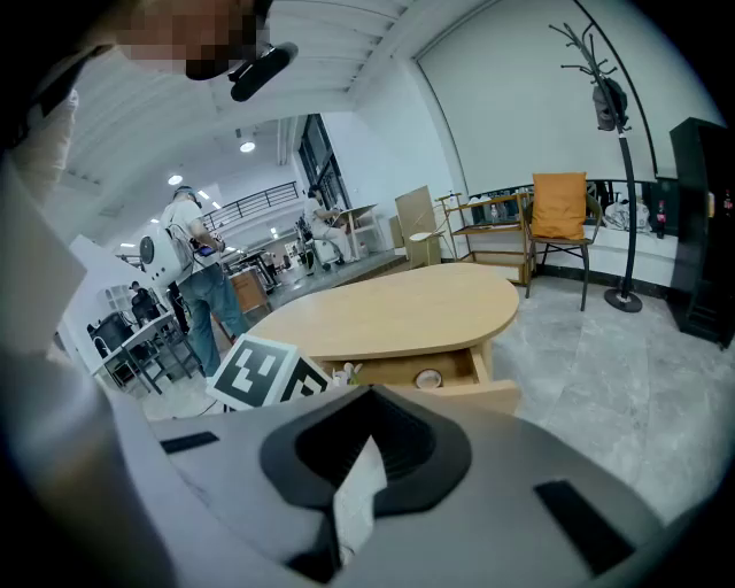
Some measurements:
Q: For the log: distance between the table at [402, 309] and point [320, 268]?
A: 279 cm
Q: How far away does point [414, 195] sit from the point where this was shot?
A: I'd say 194 cm.
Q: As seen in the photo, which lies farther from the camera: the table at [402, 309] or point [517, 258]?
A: Point [517, 258] is further.
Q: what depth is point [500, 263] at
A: I'd estimate 133 cm.
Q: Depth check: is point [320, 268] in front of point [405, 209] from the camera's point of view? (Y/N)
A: N.
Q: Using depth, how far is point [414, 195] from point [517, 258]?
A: Best guess: 139 cm.
